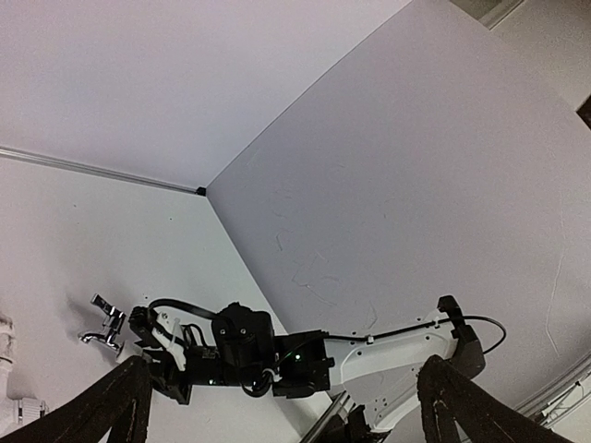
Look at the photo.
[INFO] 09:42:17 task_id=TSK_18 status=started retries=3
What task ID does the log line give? TSK_18
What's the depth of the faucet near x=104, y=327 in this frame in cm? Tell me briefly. Close to 39.3 cm.
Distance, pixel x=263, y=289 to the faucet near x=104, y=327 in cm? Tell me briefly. ~52.6 cm
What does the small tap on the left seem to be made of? It seems to be made of shiny, chrome-like metal.
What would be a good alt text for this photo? A black and white robot arm reaches across a plain, pale workspace, seen at a tilted angle.
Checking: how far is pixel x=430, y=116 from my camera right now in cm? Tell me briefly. 71.3 cm or so.
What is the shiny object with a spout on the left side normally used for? It is a faucet, normally used to turn a flow of water on and off.
